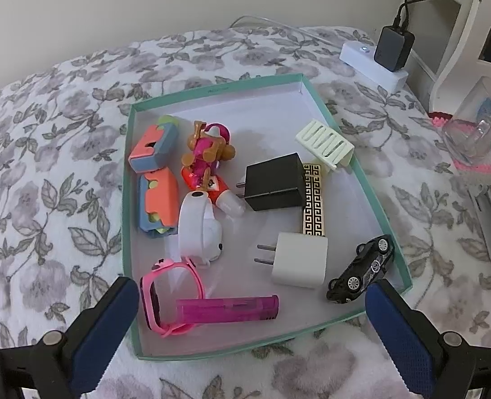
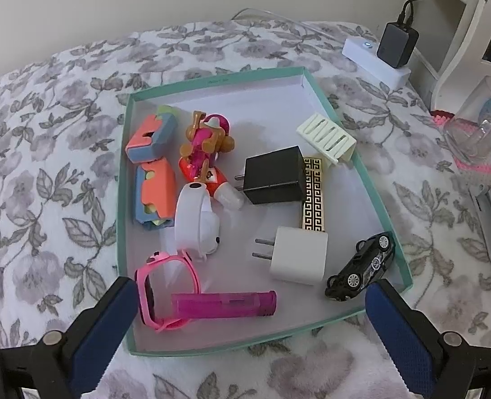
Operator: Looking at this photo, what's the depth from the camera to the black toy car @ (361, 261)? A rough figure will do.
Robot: 8 in
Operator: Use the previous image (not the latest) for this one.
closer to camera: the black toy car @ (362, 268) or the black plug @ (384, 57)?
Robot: the black toy car
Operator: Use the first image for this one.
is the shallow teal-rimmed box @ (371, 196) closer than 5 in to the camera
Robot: nope
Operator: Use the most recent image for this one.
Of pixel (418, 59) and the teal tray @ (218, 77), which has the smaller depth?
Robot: the teal tray @ (218, 77)
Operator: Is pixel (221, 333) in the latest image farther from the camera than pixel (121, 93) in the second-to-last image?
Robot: nope
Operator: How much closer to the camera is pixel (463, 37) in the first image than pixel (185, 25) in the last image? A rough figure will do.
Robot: 9 in
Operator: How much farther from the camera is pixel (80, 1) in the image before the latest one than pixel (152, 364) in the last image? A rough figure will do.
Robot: 8 in
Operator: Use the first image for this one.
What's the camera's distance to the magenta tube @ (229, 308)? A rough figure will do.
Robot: 8 in
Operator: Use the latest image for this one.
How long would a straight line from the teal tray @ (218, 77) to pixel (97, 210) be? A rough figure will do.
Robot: 8 in
